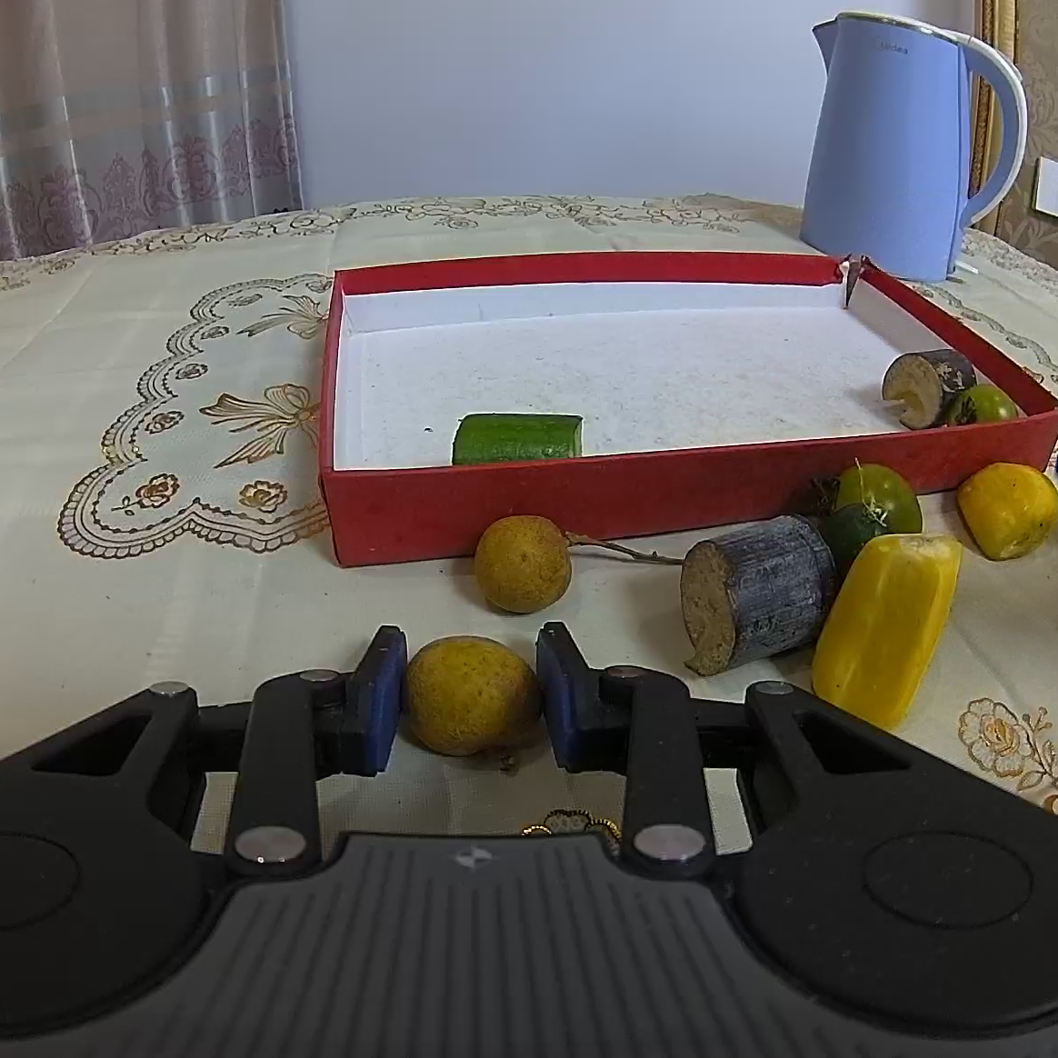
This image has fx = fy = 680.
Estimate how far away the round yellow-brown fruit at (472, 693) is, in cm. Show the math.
Physical size ≈ 2.4 cm
Endpoints: (464, 636), (480, 751)
Apparent size = √((480 − 464)² + (751 − 636)²) = 116 px
Depth = focal length × physical size / apparent size = 680 × 2.4 / 116 = 14.1 cm
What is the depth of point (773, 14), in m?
0.88
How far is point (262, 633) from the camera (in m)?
0.18
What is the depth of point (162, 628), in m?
0.18
